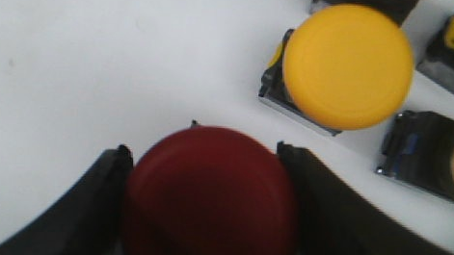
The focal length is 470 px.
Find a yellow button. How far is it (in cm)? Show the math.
Position in the image: (348, 66)
Edge pixels: (282, 67), (413, 67)
Apparent size = 413 - 282 = 131 px
Real size ~ 3.9 cm
Distance = focal length * real size / apparent size = 470 * 3.9 / 131 = 14.0 cm
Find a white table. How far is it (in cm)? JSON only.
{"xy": [115, 7], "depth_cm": 22.6}
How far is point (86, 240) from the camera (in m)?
0.082
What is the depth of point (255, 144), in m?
0.106
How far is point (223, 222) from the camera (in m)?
0.099
